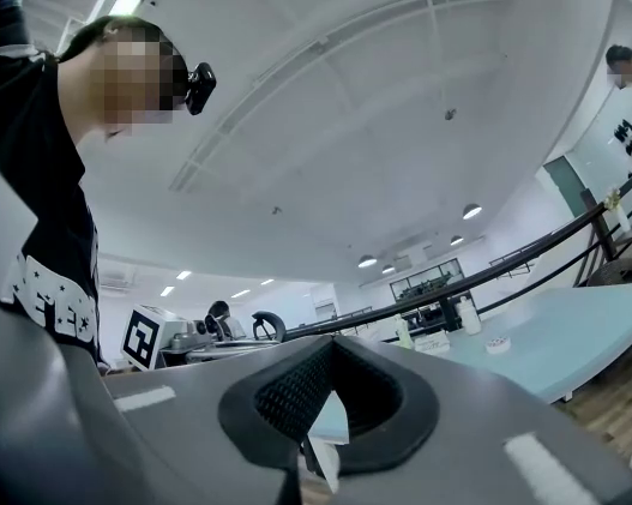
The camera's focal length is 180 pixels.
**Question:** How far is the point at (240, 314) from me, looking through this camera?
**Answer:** 6.78m.

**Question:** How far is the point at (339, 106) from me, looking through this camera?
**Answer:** 2.20m.

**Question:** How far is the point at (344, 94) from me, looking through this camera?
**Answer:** 2.03m.

